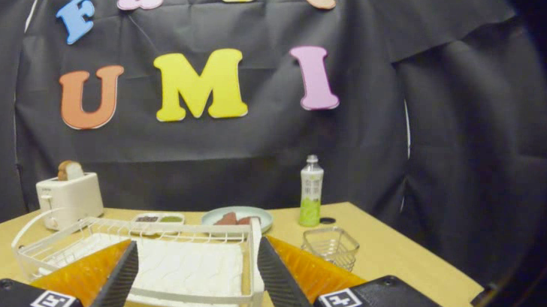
(1) Depth of pixel (331, 72) from the viewer?
A: 94.4 cm
B: 49.2 cm
Solution: A
(2) Would you say the white toaster at (71, 198) or the white dish rack at (161, 257) is farther from the camera?
A: the white dish rack
B: the white toaster
Solution: B
(3) How far away from the viewer does the green bottle at (309, 191) sit?
A: 63.2 cm
B: 308.0 cm
C: 181.7 cm
D: 107.2 cm
Solution: A
(4) Give me the depth of pixel (77, 98).
A: 15.5 cm
B: 26.0 cm
C: 73.4 cm
D: 43.7 cm
Solution: C
(5) distance camera pixel (10, 257)
A: 10.8 cm
B: 22.8 cm
Solution: B
(6) Let me know the depth of pixel (77, 139).
A: 38.5 cm
B: 75.2 cm
Solution: B
